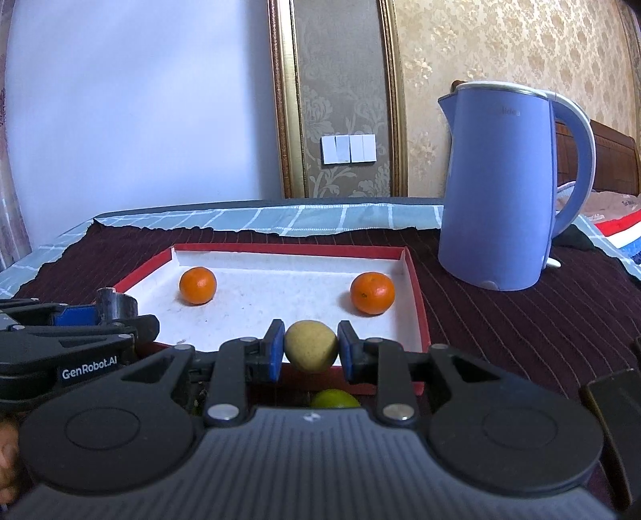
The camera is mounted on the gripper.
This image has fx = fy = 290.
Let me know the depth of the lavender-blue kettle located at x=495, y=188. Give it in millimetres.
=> 268 millimetres
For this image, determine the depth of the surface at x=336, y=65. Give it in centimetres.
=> 80.2 centimetres
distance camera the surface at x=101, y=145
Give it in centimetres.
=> 88.2 centimetres
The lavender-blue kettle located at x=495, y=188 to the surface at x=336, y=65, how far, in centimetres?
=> 75.4 centimetres
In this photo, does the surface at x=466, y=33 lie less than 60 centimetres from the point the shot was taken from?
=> no
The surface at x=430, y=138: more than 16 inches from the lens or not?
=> yes
